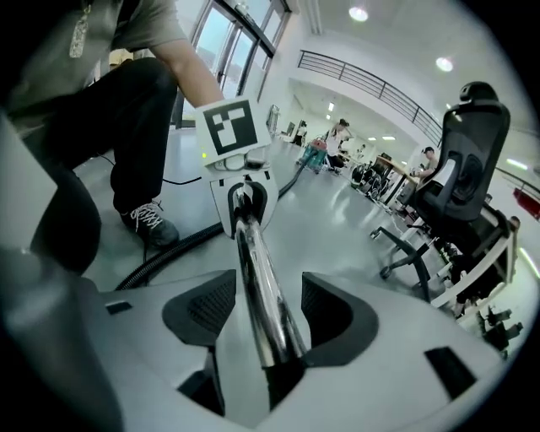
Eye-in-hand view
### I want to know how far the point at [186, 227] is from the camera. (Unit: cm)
I'd say 42.1 centimeters.

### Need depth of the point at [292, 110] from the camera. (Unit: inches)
I'd estimate 186.6 inches.

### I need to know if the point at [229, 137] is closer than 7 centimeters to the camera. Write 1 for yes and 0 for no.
0

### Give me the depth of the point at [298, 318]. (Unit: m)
It's 0.296 meters away.

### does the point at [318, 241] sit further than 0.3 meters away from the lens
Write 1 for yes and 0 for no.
1

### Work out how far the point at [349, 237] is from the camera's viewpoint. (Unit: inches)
It's about 27.2 inches away.

